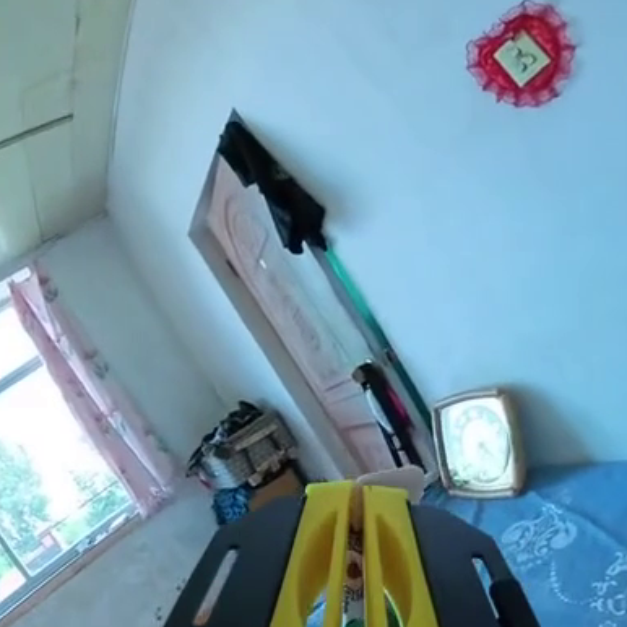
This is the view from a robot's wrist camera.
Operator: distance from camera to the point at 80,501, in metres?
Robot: 3.933 metres
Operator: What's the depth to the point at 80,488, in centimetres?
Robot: 398.4 centimetres
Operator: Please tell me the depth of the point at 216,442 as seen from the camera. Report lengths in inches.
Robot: 142.4 inches
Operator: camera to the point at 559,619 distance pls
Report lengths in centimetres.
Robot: 89.3 centimetres
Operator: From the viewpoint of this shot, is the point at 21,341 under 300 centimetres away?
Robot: Nope
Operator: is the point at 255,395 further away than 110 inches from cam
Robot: Yep
